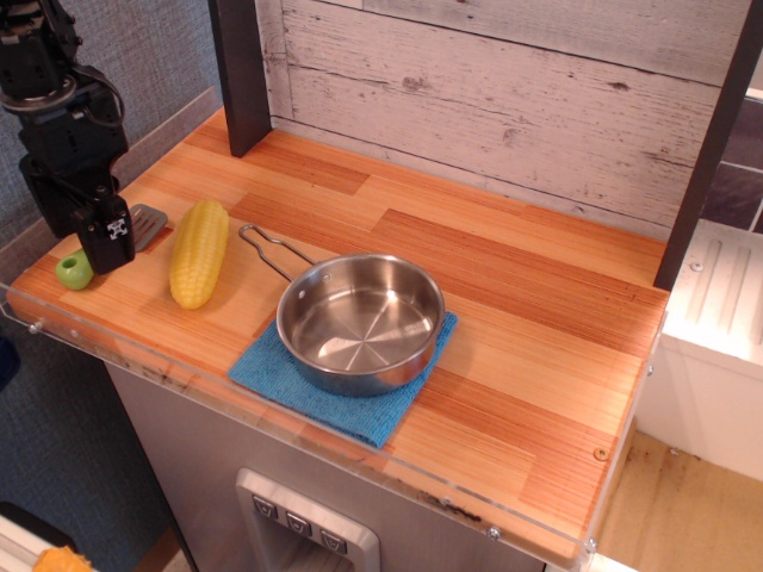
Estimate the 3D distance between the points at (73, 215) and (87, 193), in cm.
2.3
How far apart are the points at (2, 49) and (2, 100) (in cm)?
2.8
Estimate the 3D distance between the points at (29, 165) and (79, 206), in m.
0.05
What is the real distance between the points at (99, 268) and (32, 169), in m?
0.08
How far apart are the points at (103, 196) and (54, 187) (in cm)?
7.4
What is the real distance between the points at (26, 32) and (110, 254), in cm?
13.2
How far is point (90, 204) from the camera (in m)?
0.41
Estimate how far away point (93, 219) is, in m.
0.41
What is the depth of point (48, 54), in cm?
37.4
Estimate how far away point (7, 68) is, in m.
0.37
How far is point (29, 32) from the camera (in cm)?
36.1
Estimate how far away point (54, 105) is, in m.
0.38
